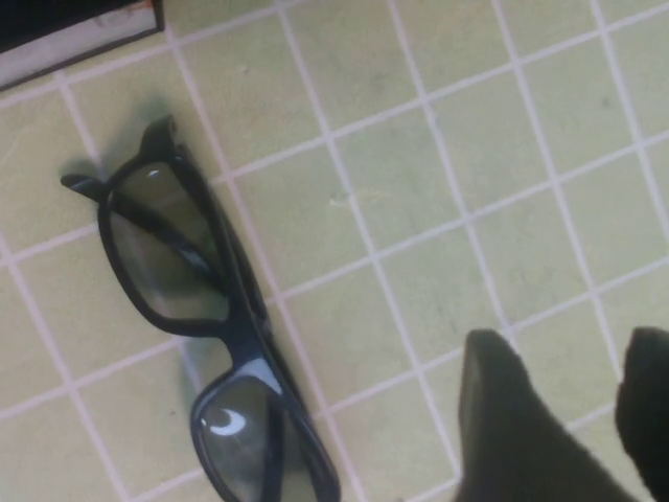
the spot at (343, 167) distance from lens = 25 cm
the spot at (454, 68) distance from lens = 25 cm
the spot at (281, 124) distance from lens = 24 cm
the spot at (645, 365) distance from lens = 11 cm
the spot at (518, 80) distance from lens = 26 cm
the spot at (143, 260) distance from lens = 23 cm
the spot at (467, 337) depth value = 26 cm
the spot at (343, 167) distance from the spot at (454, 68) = 6 cm
